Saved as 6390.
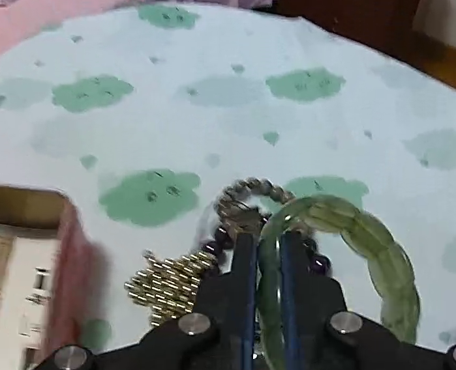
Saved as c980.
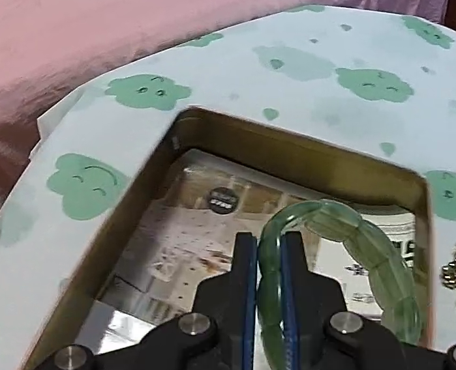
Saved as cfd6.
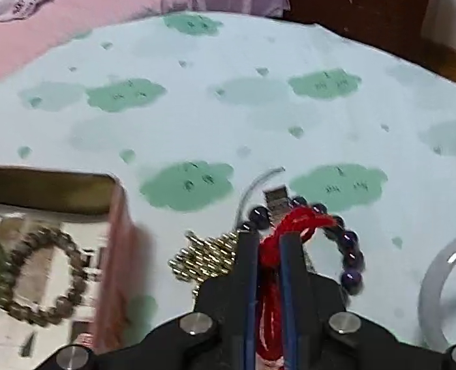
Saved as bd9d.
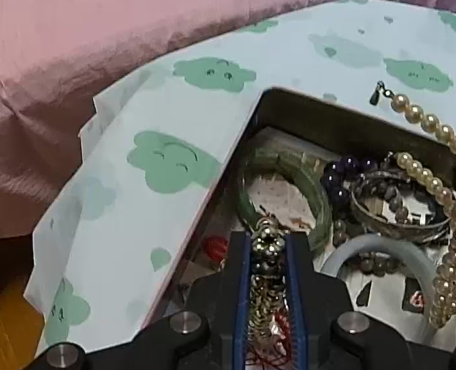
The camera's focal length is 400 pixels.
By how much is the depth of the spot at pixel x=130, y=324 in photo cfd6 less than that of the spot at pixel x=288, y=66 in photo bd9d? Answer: 4.5 inches
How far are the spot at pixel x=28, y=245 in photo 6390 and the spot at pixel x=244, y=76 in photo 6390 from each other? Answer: 8.8 inches
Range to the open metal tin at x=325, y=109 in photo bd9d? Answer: 9.7 inches
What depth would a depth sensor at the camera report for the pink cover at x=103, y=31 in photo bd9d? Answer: 24.3 inches
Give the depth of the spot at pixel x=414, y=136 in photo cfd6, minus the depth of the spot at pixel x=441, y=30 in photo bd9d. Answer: -2.5 inches
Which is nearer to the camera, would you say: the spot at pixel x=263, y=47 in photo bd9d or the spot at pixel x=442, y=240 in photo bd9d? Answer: the spot at pixel x=442, y=240 in photo bd9d
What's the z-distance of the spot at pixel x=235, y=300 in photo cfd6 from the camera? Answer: 3.6 inches
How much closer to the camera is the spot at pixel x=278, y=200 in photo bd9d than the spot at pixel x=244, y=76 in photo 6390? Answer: 3.6 inches
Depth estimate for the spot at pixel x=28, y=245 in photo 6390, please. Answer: 8.9 inches
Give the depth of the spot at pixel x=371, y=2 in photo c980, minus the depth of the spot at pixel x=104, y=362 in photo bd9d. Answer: 33.8 inches
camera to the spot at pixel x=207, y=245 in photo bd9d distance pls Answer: 8.3 inches
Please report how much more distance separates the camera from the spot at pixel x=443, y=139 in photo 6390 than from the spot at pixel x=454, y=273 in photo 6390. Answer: 2.9 inches
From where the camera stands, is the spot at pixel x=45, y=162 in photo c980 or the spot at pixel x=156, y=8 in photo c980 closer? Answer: the spot at pixel x=45, y=162 in photo c980
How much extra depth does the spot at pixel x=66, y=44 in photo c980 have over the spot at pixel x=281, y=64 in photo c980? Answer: 11.2 inches
